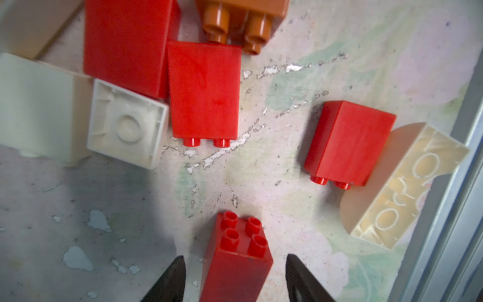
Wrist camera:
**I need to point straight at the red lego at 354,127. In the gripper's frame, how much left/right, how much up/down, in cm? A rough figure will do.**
In the gripper's frame, pointing the fingers straight at the red lego at 354,127 calls for a shift of 6 centimeters to the right and 6 centimeters up.

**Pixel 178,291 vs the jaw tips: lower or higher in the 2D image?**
Pixel 178,291 is lower in the 2D image.

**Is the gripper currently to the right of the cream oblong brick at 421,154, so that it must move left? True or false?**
False.

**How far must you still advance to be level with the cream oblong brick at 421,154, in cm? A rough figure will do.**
Looks like 2 centimeters.

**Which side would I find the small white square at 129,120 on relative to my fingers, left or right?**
Going by the photo, left.

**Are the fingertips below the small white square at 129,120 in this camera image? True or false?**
True.

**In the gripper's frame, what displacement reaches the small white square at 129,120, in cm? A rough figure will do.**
Using the gripper's own axes, the move from the fingertips to the small white square at 129,120 is 5 centimeters to the left, 7 centimeters up and 3 centimeters forward.

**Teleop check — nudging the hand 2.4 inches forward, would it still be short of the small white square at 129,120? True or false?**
False.

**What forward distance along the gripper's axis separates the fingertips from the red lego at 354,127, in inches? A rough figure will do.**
The red lego at 354,127: 1 inch.

